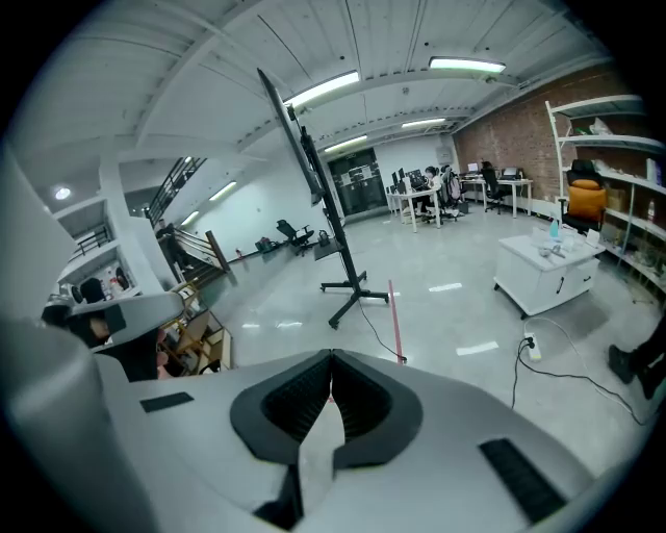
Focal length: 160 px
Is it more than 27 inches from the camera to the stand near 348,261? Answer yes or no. yes
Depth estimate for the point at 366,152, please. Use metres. 4.849 metres
